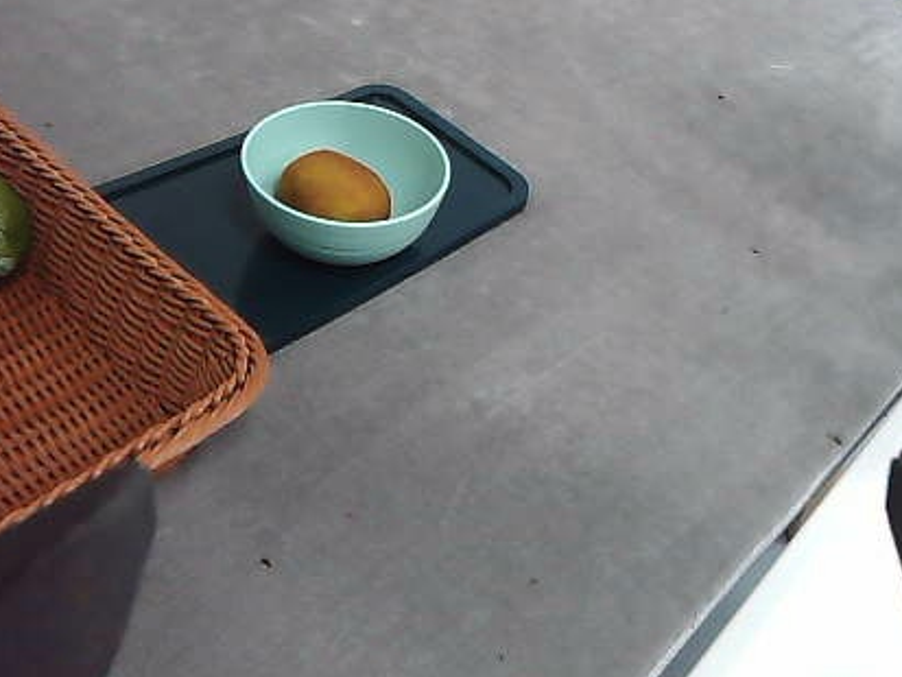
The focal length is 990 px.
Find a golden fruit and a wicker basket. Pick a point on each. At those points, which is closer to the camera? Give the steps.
Golden fruit: at (335, 184), depth ≈ 57.4 cm
Wicker basket: at (7, 352), depth ≈ 48.9 cm
Depths: 48.9 < 57.4
Closer to the camera: wicker basket
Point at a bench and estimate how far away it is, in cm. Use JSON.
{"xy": [641, 114], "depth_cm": 78.8}
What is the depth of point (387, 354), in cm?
54.9
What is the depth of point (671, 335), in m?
0.604
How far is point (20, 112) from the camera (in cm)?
64.3
